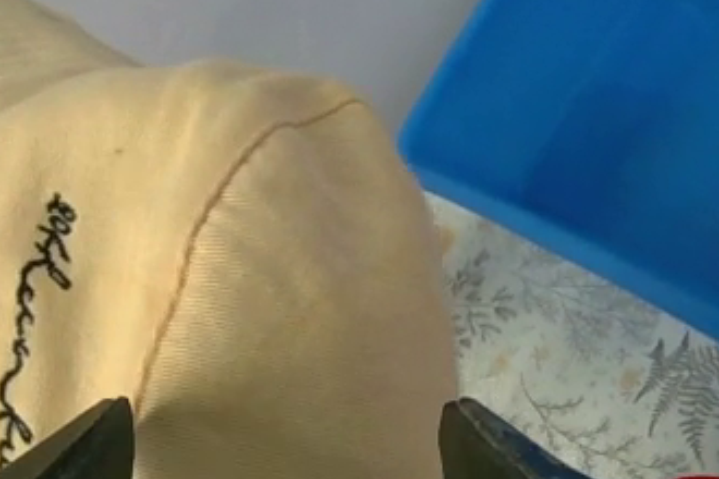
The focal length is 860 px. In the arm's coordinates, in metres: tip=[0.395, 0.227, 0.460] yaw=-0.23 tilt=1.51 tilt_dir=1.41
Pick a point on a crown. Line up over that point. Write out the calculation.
Crown: pixel (199, 388)
Spot straight below the gripper: (289, 392)
Gap right in the picture ≈ -0.004 m
Gap up in the picture ≈ -0.004 m
Picture right, in the arm's axes = (cos(yaw), sin(yaw)) = (cos(-0.23), sin(-0.23)) = (0.974, -0.228)
Picture up, in the arm's axes = (-sin(yaw), cos(yaw)) = (0.228, 0.974)
Move = gap right · picture right + gap up · picture up = -0.004 · (0.974, -0.228) + (-0.004) · (0.228, 0.974) = (-0.005, -0.003) m
Target = tip + move = (0.395, 0.227) + (-0.005, -0.003) = (0.390, 0.224) m
Distance to move = √((-0.005)² + (-0.003)²) = 0.006 m
Lined up to begin with (within 0.02 m)? 0.006 < 0.02, so yes
